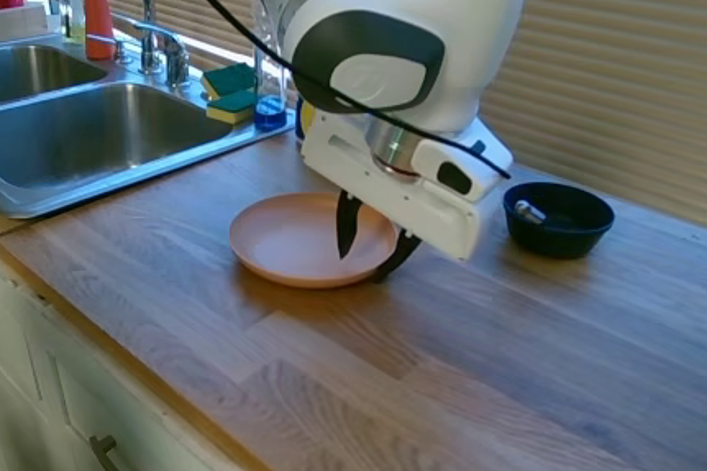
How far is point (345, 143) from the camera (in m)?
0.607
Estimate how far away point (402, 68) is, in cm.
44.5
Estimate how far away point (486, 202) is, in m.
0.544
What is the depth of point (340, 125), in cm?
59.6
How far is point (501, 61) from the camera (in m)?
0.483
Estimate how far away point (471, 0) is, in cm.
43.8
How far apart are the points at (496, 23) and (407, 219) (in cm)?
20.2
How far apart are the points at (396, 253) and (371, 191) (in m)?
0.073
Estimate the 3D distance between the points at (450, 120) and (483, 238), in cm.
11.2
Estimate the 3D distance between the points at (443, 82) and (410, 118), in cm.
4.2
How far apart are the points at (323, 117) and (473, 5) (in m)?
0.193
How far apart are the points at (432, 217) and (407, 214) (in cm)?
2.5
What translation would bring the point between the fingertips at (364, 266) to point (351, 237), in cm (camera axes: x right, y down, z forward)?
-1.6, -3.2, -1.2
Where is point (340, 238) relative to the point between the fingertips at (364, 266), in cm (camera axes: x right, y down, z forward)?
-2.8, -3.0, -1.4
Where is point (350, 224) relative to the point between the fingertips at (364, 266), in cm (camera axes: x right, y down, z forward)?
-2.0, -4.5, -3.5
